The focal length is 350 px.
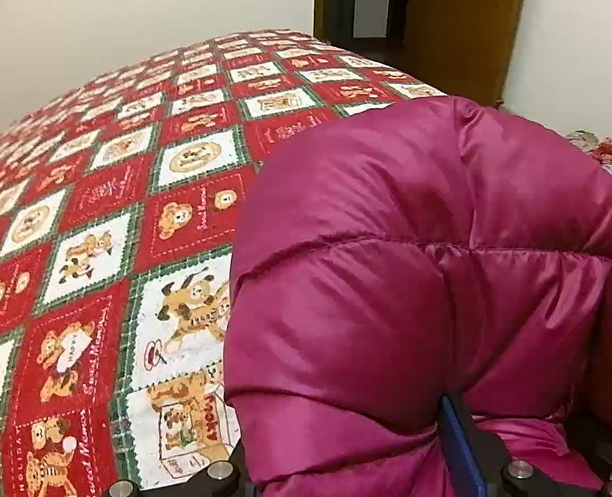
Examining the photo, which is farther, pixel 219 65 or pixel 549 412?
pixel 219 65

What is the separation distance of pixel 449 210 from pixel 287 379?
2.52 inches

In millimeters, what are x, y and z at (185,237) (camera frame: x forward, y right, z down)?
(229, -82, -9)

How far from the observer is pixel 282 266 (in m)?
0.093

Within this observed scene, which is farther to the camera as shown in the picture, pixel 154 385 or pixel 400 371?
pixel 154 385

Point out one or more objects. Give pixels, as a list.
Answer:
- wooden door (466, 5)

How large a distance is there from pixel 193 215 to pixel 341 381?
199 millimetres

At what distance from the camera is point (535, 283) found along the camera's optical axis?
92mm

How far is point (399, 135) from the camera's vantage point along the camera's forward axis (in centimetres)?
10.4

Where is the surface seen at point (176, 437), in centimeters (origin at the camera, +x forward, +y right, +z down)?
(12.9, -6.0, 7.8)

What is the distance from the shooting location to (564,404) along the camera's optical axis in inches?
3.86

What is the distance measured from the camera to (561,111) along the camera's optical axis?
4.750ft

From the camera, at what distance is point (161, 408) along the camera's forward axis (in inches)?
5.53

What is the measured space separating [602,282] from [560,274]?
19 mm

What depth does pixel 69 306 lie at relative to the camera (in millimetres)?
195

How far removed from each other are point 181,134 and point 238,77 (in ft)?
0.756

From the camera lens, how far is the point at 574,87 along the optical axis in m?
1.325

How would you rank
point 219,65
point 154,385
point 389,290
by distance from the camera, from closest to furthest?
point 389,290
point 154,385
point 219,65
